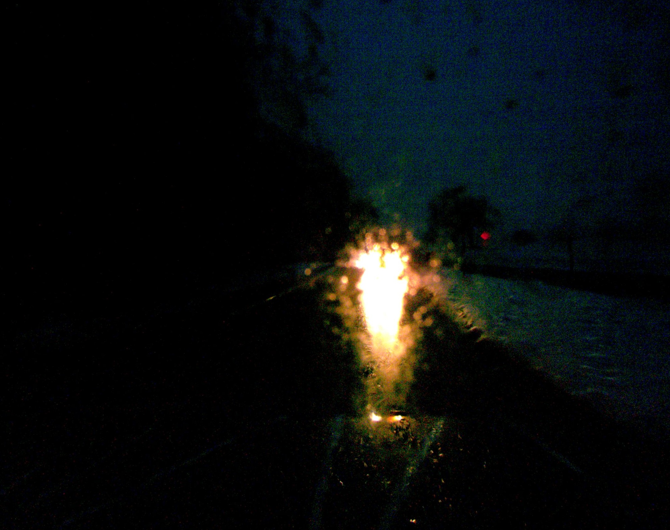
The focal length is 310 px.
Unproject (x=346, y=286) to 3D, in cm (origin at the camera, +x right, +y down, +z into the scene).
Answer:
(62, 102, 1486)

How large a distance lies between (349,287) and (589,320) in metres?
9.55

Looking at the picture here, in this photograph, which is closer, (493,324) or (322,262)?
(493,324)

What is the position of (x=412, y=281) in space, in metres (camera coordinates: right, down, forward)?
(3.88, 0.83, 15.39)

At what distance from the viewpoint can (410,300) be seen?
1008 centimetres

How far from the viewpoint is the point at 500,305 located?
768 centimetres

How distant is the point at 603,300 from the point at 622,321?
2.78 m

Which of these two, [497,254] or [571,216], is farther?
[497,254]

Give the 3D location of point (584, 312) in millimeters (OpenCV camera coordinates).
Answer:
(5044, 966, 6186)

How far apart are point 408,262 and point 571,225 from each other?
23.0 meters

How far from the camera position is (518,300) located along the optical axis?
320 inches

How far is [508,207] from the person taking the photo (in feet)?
81.5

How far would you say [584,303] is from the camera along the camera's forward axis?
23.5 ft

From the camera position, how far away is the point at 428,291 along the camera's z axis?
1158 centimetres

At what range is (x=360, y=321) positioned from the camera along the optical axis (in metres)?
7.58

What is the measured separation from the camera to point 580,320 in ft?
18.6

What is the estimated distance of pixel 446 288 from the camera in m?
11.1

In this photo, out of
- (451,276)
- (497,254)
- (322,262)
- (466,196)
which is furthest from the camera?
(466,196)

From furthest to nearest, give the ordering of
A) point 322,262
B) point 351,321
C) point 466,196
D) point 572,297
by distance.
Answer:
point 466,196 → point 322,262 → point 572,297 → point 351,321

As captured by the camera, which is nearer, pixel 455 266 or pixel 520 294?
pixel 520 294

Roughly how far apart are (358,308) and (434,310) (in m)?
2.18

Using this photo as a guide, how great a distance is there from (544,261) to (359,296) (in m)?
19.1

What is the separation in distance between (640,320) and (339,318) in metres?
5.95
